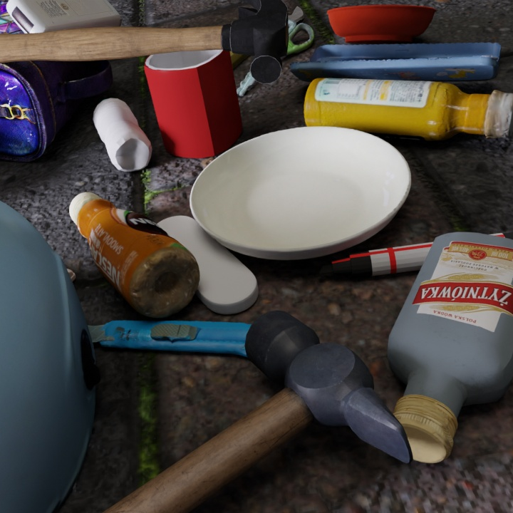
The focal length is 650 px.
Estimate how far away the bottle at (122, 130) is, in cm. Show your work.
Edge pixels: (106, 98), (139, 170)
True size ≈ 8.6 cm
Apparent size = √((139 - 106)² + (170 - 98)²) = 79 px
Depth = focal length · true size / apparent size = 650 · 8.6 / 79 = 70.8 cm
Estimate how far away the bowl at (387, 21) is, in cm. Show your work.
Edge pixels: (327, 16), (433, 16)
True size ≈ 12.4 cm
Apparent size = 433 - 327 = 106 px
Depth = focal length · true size / apparent size = 650 · 12.4 / 106 = 76.0 cm
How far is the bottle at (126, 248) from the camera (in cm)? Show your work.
Edge pixels: (77, 194), (187, 304)
True size ≈ 12.7 cm
Apparent size = √((187 - 77)² + (304 - 194)²) = 156 px
Depth = focal length · true size / apparent size = 650 · 12.7 / 156 = 52.9 cm
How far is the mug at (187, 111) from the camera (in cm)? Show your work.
Edge pixels: (193, 51), (193, 158)
True size ≈ 11.3 cm
Apparent size = 158 - 51 = 107 px
Depth = focal length · true size / apparent size = 650 · 11.3 / 107 = 68.6 cm
